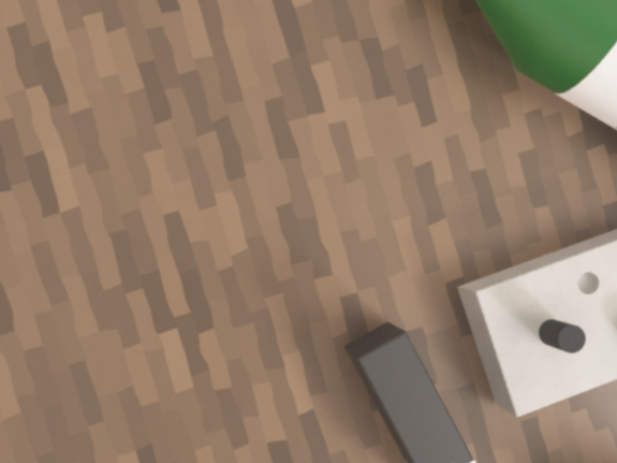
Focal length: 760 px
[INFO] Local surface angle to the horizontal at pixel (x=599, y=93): 69°
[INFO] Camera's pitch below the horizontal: 83°
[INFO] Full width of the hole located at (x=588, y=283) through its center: 0.4 in
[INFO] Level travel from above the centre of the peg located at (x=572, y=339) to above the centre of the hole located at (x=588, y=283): 1.1 in
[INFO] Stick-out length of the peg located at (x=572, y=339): 0.8 in
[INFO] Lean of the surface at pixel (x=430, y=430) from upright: 90°
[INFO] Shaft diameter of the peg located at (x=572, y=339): 0.5 in
